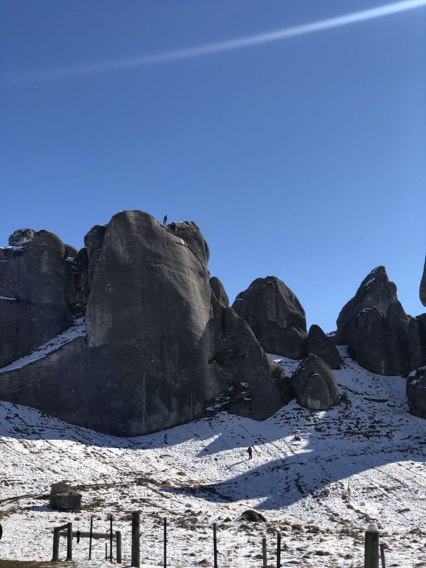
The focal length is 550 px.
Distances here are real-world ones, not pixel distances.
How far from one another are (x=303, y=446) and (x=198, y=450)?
7.32 m

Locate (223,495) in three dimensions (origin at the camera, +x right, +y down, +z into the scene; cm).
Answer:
(55, 1138, 2991)

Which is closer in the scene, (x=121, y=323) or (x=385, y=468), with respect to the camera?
(x=385, y=468)

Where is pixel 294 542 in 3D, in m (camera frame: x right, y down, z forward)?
(2.97, 9.38, 20.11)

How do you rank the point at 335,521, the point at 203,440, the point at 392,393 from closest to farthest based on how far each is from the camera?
1. the point at 335,521
2. the point at 203,440
3. the point at 392,393

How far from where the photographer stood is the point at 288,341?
57.7 meters

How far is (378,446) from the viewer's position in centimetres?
3816

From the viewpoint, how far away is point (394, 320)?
5606 centimetres

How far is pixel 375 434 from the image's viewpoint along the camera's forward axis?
41.0 meters

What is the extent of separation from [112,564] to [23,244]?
38653 mm

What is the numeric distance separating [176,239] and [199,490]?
2374 centimetres

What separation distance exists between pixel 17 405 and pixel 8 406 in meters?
0.80

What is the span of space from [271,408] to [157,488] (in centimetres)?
1711

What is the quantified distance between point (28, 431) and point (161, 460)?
867cm

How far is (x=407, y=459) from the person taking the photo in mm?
35156

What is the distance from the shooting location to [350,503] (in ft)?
91.2

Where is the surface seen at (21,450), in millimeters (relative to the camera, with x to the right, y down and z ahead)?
(-10899, 9479, 31547)

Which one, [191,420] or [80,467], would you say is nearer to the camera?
[80,467]

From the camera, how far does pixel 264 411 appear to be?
145ft

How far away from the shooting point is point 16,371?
131ft

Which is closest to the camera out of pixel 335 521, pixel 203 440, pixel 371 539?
pixel 371 539

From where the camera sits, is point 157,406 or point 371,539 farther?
point 157,406

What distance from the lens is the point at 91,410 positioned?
40281 mm
